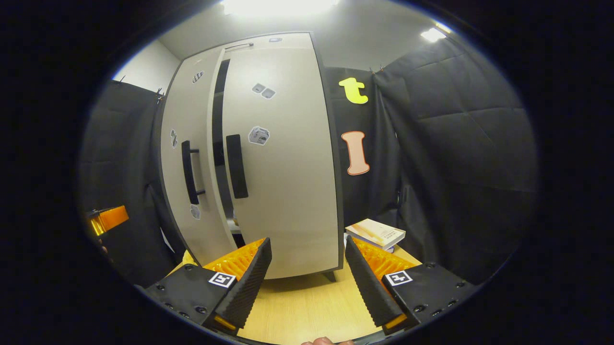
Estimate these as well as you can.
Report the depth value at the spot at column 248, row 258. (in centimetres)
10.1 centimetres
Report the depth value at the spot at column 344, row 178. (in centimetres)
90.2 centimetres
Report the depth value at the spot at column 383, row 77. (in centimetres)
84.4 centimetres
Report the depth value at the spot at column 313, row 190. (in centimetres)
33.2 centimetres
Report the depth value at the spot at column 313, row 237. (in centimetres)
34.4 centimetres
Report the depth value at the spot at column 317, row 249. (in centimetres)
35.3 centimetres
